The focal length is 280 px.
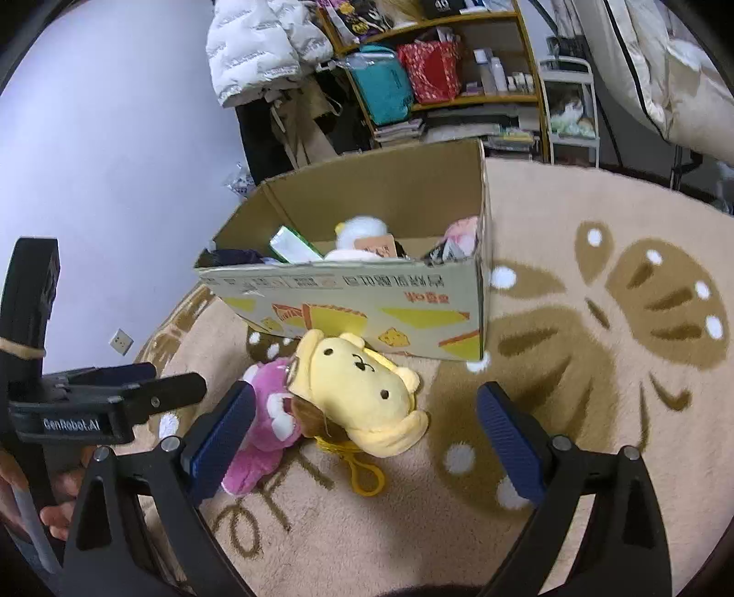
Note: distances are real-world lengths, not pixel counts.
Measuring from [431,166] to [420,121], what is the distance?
0.915 metres

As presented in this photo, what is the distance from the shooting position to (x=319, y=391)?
0.555ft

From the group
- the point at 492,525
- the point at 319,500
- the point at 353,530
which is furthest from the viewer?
the point at 319,500

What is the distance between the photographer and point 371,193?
0.270 m

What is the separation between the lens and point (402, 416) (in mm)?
171

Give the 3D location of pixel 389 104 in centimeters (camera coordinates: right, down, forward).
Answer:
(8.4, -73.9, 85.4)

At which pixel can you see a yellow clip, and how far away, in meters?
(362, 473), 0.176 meters

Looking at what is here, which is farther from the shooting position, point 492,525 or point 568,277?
point 568,277

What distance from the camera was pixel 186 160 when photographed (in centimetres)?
93.3

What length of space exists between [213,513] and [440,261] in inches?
10.91

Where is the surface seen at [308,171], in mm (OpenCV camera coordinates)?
(-61, -139, 268)

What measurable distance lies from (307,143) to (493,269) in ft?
3.536

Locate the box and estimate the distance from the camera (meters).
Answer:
(367, 302), 0.174 meters

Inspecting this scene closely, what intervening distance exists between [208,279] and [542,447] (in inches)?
10.09

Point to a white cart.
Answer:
(573, 106)

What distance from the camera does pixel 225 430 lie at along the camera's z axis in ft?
0.266

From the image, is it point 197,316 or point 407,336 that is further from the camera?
point 197,316

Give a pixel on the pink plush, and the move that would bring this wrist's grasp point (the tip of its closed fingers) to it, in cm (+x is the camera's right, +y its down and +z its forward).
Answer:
(271, 427), offset (-6.7, 4.9, 4.7)

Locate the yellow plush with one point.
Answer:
(362, 391)

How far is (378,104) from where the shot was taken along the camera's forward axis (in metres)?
0.867

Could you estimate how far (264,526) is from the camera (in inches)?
6.39

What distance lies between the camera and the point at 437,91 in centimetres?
77.9
